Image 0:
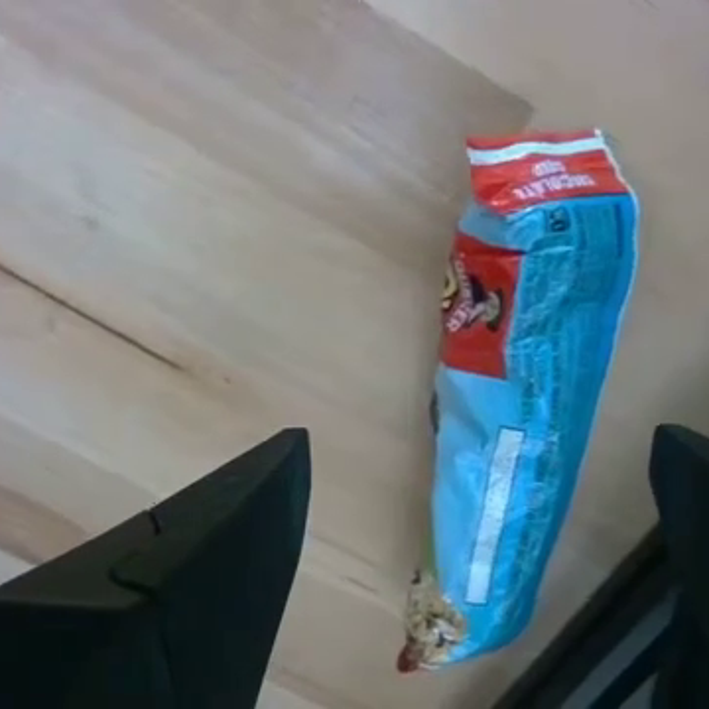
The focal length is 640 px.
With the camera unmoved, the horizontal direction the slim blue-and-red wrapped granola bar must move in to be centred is left.
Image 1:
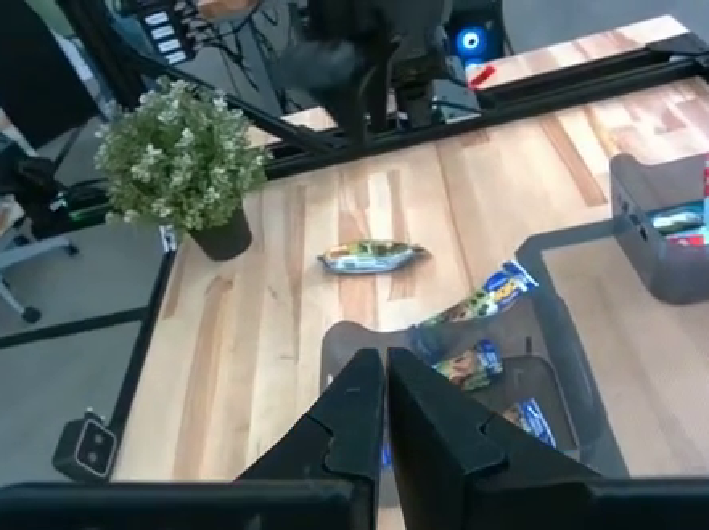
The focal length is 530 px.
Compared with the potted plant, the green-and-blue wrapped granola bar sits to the right in the photo.
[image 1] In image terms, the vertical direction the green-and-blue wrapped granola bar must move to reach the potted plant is up.
